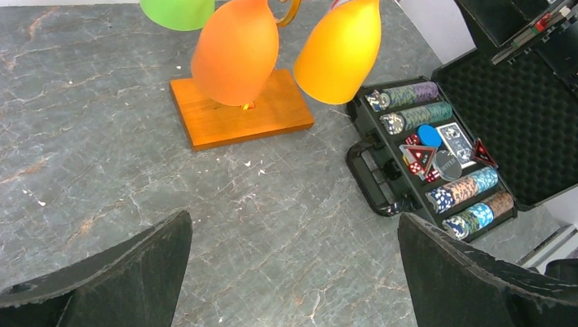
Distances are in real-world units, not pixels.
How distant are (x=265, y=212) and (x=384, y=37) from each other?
55.6 cm

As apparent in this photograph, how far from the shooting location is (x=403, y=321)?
51.0 cm

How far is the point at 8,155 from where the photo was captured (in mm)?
441

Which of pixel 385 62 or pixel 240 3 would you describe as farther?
pixel 385 62

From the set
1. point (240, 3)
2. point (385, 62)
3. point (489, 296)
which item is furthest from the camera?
point (385, 62)

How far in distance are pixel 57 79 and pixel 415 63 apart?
0.718 meters

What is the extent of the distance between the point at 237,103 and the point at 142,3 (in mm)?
151

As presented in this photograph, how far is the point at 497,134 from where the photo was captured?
27.02 inches

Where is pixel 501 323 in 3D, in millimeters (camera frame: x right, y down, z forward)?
(45, 34, 71)

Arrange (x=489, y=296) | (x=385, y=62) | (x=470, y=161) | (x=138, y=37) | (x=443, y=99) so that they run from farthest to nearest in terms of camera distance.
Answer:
(x=385, y=62), (x=443, y=99), (x=470, y=161), (x=138, y=37), (x=489, y=296)

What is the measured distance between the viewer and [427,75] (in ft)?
2.712

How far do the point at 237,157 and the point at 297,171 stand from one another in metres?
0.100

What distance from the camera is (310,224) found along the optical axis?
535 millimetres

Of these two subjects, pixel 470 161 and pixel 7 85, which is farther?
pixel 470 161

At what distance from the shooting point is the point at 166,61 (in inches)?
23.23

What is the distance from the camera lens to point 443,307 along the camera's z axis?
9.9 centimetres

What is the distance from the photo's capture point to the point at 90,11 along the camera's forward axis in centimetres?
58.7

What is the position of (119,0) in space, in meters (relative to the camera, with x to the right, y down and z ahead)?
(-0.289, -0.278, 0.618)

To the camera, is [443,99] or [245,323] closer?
[245,323]

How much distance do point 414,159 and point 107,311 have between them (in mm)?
583

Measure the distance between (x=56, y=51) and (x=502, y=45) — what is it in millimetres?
580

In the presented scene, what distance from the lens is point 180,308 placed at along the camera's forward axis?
0.422m

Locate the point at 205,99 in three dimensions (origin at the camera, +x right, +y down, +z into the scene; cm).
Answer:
(-12.8, -9.9, 55.5)
